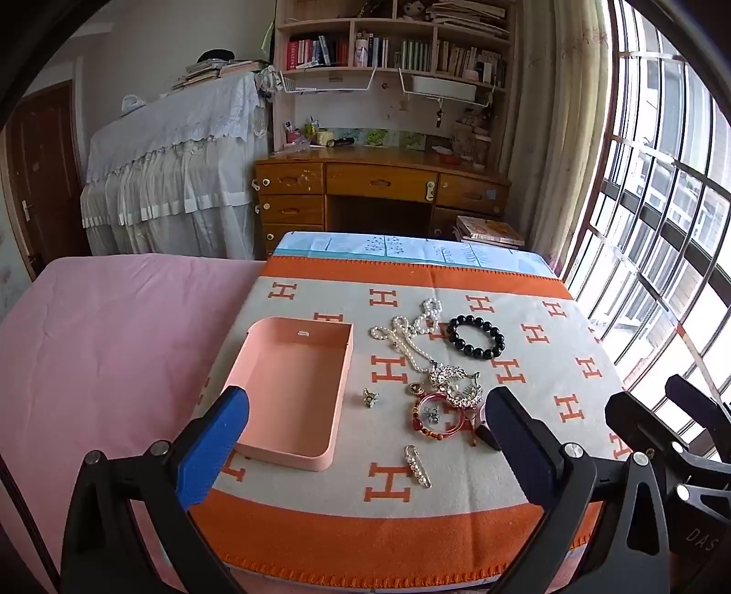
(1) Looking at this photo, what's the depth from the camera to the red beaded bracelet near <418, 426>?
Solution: about 29.0 cm
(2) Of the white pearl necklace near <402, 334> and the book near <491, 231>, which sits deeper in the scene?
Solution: the book
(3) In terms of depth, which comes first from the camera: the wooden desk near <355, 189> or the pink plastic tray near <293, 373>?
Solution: the pink plastic tray
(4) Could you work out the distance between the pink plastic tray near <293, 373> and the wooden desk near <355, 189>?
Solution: about 102.8 cm
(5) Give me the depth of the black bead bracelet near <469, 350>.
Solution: about 37.4 cm
